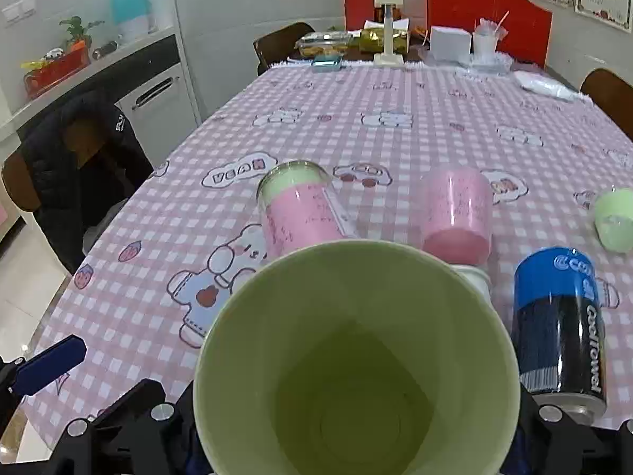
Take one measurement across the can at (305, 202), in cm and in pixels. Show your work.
Real size ≈ 6.0 cm
Edges: (260, 214), (336, 195)
Size in pixels = √((336 - 260)² + (214 - 195)²) = 78 px
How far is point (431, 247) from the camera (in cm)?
24.6
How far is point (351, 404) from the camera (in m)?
0.134
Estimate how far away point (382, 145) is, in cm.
41.0
